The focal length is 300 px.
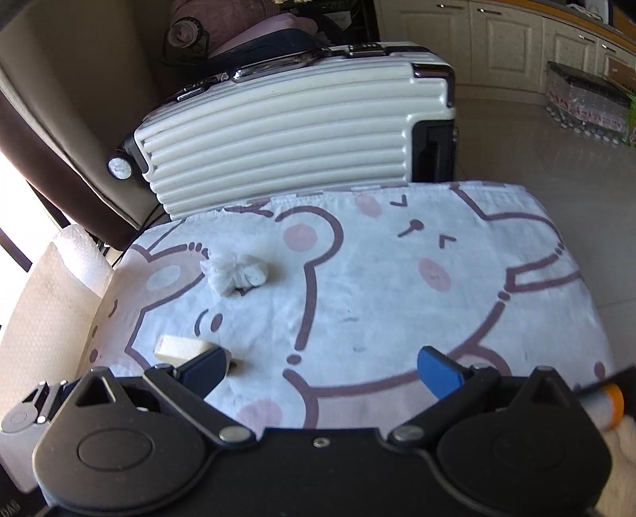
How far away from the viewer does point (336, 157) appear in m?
0.386

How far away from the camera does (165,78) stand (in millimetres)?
503

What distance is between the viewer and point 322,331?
29.8 centimetres

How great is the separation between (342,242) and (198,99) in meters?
0.288

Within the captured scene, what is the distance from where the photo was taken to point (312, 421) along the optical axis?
24.3 cm

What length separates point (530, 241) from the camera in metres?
0.311

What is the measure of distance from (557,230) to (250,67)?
1.597 feet

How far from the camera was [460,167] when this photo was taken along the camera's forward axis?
70.5 centimetres

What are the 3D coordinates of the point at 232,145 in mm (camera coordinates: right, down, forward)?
(-127, -181, 368)

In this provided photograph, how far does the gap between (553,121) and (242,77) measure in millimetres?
1223

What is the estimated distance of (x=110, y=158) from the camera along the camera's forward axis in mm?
360

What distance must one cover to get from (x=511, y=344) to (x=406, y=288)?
0.418 feet

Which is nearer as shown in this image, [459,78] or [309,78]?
[309,78]

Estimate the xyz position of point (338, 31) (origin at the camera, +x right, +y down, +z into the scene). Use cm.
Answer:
(4.1, -73.5, 66.5)

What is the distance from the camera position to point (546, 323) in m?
0.245

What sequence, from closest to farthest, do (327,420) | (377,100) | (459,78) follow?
(327,420)
(377,100)
(459,78)

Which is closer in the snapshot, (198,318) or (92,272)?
(198,318)

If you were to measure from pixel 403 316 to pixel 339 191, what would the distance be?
0.203m

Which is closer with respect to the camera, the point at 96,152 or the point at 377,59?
the point at 377,59

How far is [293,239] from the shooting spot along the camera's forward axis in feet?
1.253

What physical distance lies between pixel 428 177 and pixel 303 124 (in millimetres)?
198

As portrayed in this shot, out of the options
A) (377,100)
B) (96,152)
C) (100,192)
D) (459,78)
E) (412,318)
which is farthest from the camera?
(459,78)

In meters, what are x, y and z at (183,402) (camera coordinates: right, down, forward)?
(-0.036, 0.032, 0.065)
